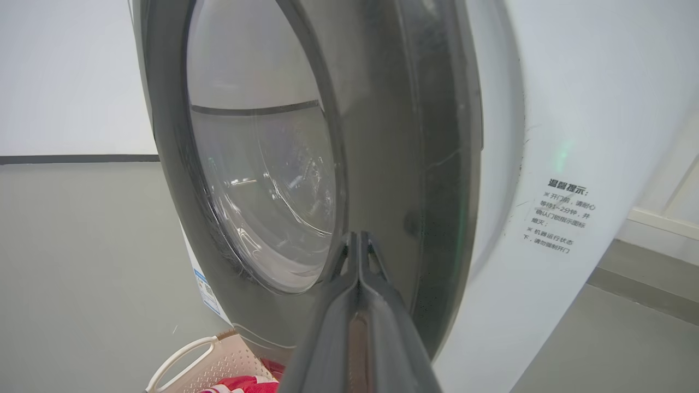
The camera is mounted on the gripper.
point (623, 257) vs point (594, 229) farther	point (623, 257)
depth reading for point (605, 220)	15.9 centimeters
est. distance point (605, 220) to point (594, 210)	0.9 centimeters
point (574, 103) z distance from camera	15.5 centimeters
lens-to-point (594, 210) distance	16.2 centimeters
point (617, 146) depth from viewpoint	14.4 centimeters
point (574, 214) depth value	17.0 centimeters
